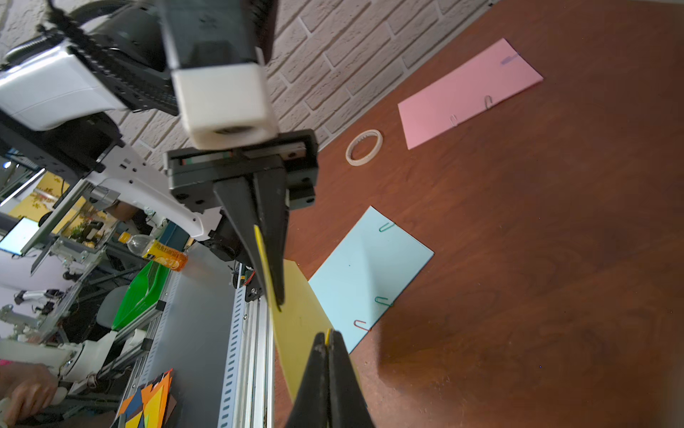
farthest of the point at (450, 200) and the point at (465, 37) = point at (465, 37)
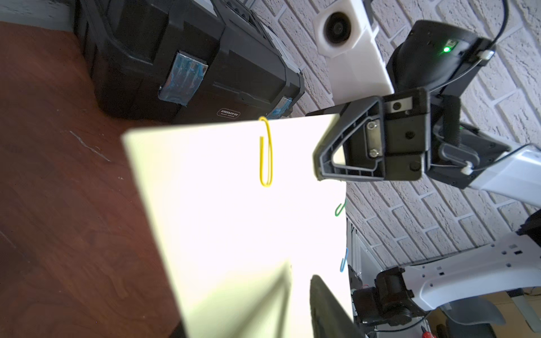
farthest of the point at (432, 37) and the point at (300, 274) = point at (432, 37)
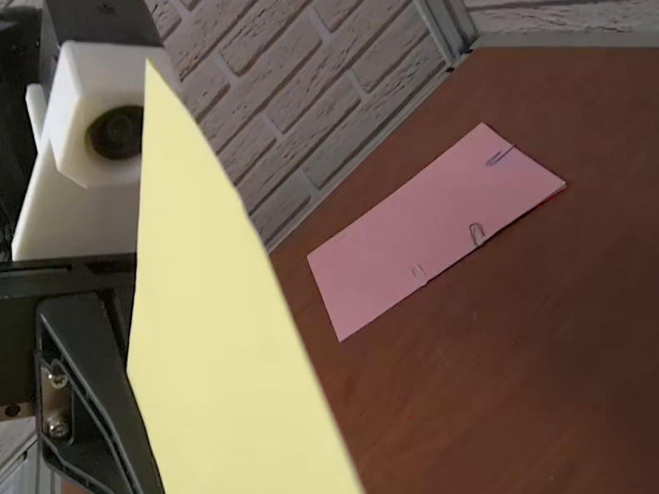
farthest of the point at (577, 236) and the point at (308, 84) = point at (308, 84)
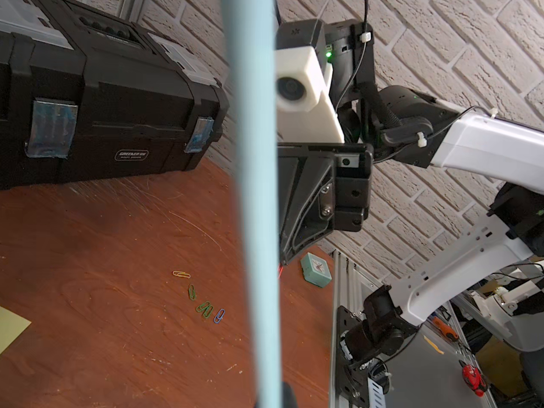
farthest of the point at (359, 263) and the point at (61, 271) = point at (359, 263)
